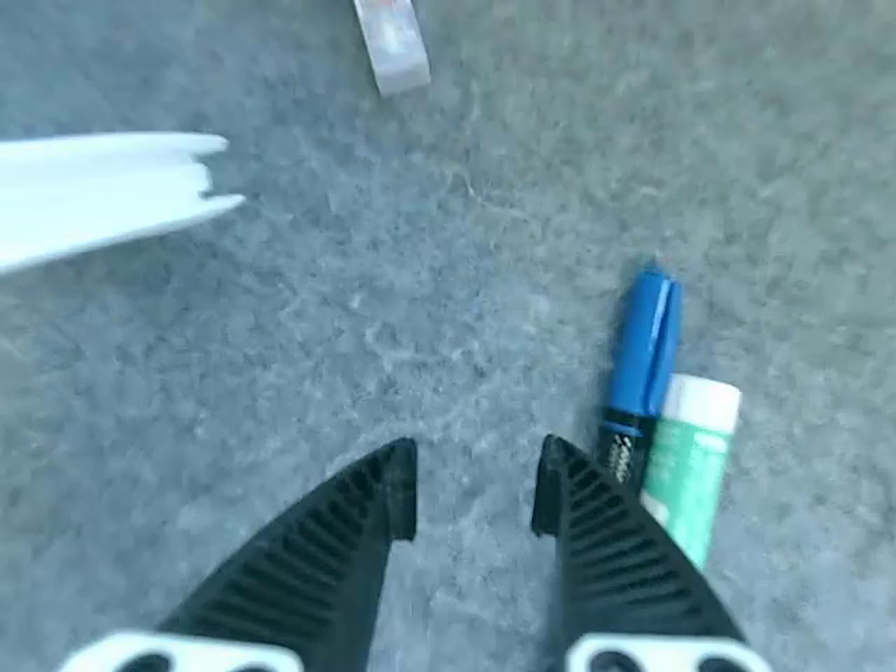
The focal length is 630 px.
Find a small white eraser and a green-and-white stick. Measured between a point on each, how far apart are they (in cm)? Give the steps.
Small white eraser: pixel (394, 42), depth ≈ 18.4 cm
Green-and-white stick: pixel (693, 454), depth ≈ 16.8 cm
Offset in the image plane ≈ 14.2 cm
Depth offset = 18.4 - 16.8 = 1.6 cm
Total distance = √(offset in the image plane² + depth offset²) = √(14.2² + 1.6²) = 14.3 cm
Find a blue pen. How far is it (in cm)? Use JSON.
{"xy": [643, 357], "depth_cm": 17.3}
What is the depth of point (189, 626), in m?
0.08
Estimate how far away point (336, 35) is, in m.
0.20
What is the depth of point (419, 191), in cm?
19.0
